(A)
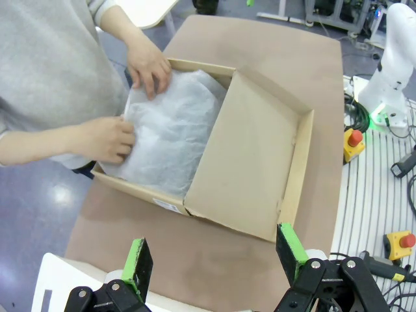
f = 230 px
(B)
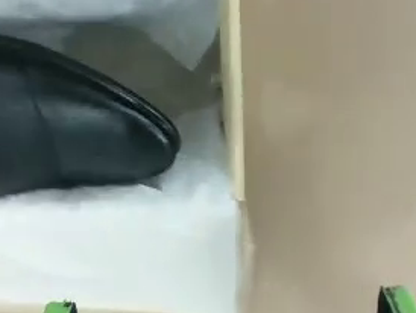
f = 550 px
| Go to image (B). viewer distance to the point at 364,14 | 36 cm. |
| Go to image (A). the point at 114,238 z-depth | 49 cm. |
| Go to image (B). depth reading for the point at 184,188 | 30 cm. |
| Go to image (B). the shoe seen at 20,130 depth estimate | 28 cm. |
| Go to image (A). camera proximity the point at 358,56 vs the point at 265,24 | The point at 265,24. |
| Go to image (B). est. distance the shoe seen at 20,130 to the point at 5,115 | 1 cm. |
